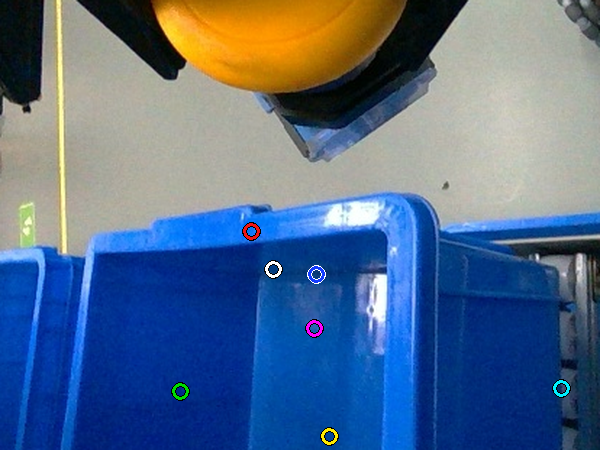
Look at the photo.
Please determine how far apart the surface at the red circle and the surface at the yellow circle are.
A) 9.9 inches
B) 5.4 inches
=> A
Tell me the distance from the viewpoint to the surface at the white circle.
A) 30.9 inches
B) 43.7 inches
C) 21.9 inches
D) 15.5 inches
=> C
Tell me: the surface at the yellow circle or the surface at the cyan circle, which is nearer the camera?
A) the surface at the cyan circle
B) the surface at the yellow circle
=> A
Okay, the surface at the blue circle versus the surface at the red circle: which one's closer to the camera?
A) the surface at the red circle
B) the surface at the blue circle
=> A
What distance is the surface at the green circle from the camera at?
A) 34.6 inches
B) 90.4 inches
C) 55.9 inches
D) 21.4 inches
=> D
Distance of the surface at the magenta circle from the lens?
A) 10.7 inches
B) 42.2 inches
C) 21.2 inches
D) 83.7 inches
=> C
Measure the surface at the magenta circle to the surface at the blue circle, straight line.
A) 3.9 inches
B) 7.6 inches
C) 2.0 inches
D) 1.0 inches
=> C
